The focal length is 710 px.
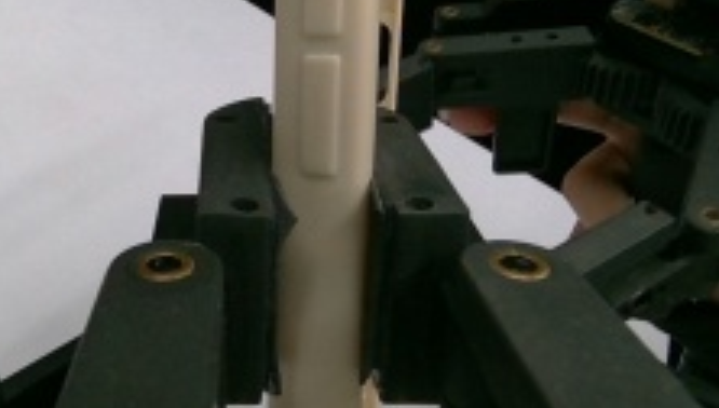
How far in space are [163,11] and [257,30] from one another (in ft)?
0.253

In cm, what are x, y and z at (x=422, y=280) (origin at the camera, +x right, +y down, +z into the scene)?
(0.7, 0.9, 8.7)

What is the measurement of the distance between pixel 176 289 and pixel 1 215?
0.260m

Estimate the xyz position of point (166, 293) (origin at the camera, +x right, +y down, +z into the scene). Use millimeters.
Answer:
(-19, 9, 69)

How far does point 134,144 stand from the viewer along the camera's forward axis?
0.367 m

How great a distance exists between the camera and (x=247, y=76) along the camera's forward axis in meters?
0.474

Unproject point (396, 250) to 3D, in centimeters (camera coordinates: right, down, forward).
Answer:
(0.4, 0.5, 8.6)

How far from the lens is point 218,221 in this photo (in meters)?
0.080

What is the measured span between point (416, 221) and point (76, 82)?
34.9cm

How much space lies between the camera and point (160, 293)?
0.069m

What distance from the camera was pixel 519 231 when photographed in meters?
0.475

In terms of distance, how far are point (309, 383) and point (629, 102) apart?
15.0cm

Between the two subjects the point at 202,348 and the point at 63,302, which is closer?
the point at 202,348

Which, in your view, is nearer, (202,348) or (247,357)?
(202,348)

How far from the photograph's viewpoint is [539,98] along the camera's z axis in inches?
8.48

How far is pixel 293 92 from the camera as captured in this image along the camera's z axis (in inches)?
3.39

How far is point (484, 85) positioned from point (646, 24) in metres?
0.047

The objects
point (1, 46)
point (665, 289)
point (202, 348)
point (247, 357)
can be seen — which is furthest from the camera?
point (1, 46)

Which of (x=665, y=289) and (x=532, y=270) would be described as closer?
(x=532, y=270)

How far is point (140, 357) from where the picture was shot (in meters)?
0.060

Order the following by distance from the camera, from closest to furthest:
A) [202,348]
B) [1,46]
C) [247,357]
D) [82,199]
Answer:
1. [202,348]
2. [247,357]
3. [82,199]
4. [1,46]

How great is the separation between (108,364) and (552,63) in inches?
6.98

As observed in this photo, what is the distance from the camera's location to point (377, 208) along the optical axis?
3.53 inches
